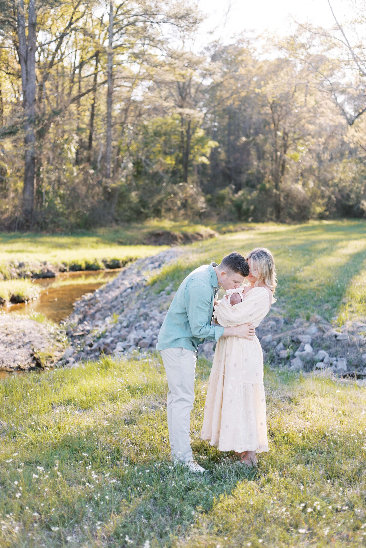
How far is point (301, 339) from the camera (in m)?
7.324
